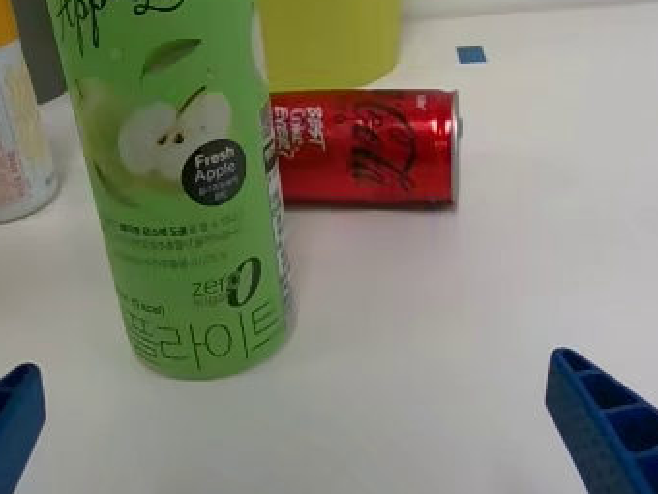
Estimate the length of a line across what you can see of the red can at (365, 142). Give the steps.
Actual span: about 5.3 cm
Opposite edges: (365, 90), (365, 204)
Span in the image = 204 - 90 = 114 px
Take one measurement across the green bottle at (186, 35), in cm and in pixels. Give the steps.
Actual span: about 5.9 cm
Opposite edges: (60, 53), (258, 26)
Span in the image = sqrt((258 - 60)^2 + (53 - 26)^2) = 200 px
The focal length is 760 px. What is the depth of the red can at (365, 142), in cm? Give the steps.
Distance = focal length * actual span / span in the image = 760 * 5.3 / 114 = 35.3 cm
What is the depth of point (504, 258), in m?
0.319
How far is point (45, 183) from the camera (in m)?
0.398
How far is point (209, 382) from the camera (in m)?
0.266
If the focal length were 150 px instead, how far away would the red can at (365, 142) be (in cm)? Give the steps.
Distance = focal length * actual span / span in the image = 150 * 5.3 / 114 = 7.0 cm
